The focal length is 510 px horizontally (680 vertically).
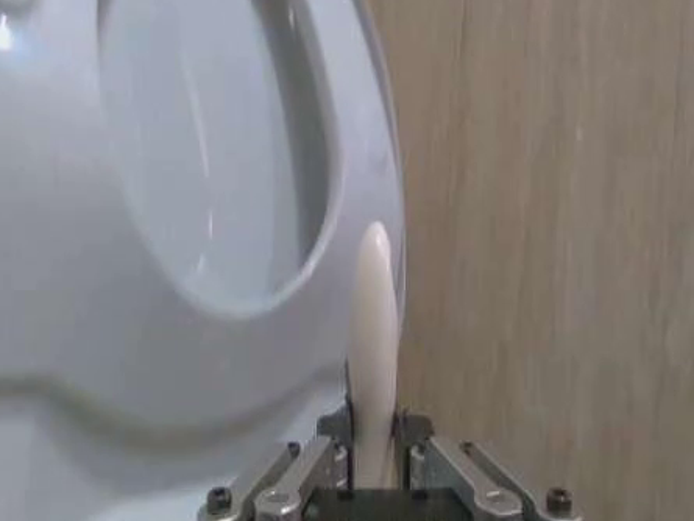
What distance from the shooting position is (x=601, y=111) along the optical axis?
646 mm

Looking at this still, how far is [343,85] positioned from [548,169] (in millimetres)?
359

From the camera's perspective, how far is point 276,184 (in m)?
0.466

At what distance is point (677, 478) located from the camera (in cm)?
55.6

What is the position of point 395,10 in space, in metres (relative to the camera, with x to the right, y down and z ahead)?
(0.083, -0.329, 0.889)

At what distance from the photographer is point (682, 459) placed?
0.555m

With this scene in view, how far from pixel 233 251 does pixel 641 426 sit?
0.495 metres

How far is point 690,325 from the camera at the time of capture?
56.1 cm

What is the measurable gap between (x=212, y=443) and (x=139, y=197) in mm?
143

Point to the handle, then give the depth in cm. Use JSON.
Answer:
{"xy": [376, 334], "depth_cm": 20.7}

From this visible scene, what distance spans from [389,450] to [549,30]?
0.636 meters

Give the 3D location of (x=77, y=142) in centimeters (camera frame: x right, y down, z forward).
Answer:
(-14.2, -4.6, 26.6)

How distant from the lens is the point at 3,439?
261 mm

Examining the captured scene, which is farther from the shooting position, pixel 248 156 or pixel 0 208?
pixel 248 156

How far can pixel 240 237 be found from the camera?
430 millimetres

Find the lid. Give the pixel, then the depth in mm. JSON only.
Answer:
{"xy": [22, 250], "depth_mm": 246}

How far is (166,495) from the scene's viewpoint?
336 millimetres

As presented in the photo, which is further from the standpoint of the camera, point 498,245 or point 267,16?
point 498,245

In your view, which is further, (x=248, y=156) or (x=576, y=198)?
(x=576, y=198)
